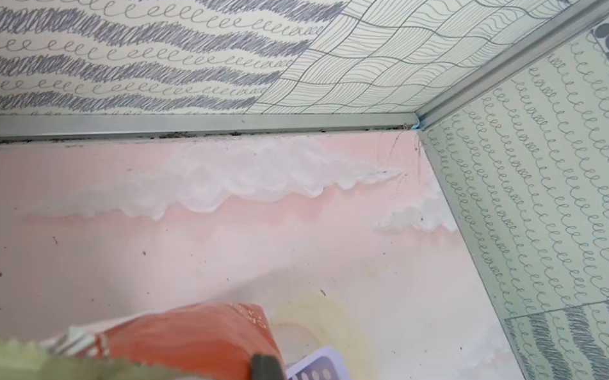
Operator: How far is point x=173, y=55 from me, looking through this camera? Tell me briefly.
Robot: Close to 38.5 centimetres.
Operator: How far is point x=351, y=116 from me, looking through this camera? Tell me briefly.
Robot: Close to 69.1 centimetres.
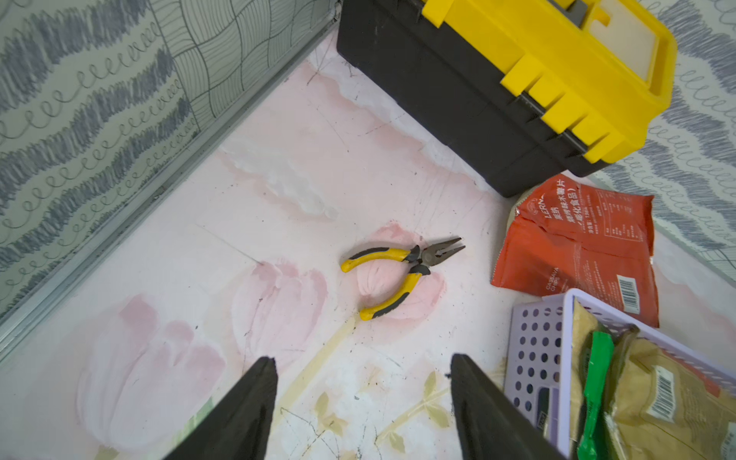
Operator: How far is point x=211, y=304 from me, looking through this camera? Tell me briefly.
Robot: Close to 24.1 centimetres.
Operator: How far is point x=293, y=17 from me, looking through this camera? Tell me briefly.
Robot: Close to 38.3 centimetres.
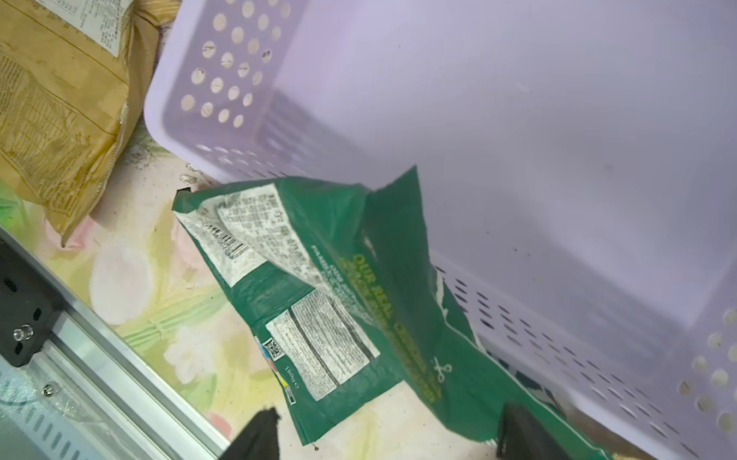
Operator: How far is point x=693, y=385 from me, looking through this camera? Tell me briefly.
Robot: Close to 19.6 centimetres.
Operator: How far is point x=129, y=254 from me, looking through this camera? Tell me briefly.
Robot: Close to 30.9 centimetres.
